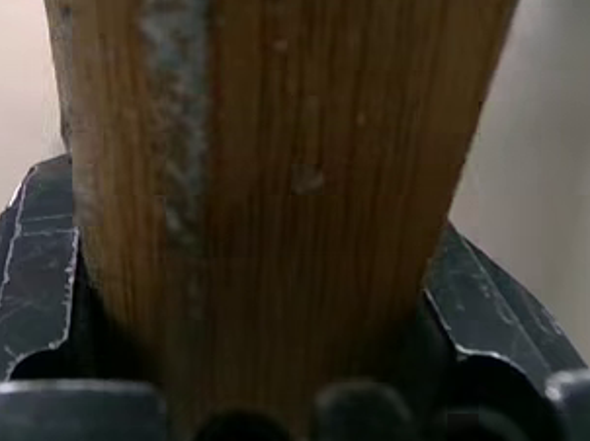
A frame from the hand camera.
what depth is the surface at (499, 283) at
~7.7 centimeters
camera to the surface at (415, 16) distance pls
~6.2 centimeters
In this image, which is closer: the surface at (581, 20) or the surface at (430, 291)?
the surface at (430, 291)
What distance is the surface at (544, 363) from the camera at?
~6.8 centimeters
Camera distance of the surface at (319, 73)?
~6.1 centimeters
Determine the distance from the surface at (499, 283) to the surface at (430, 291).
~0.8 centimeters
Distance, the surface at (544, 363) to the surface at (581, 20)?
~10.0 centimeters
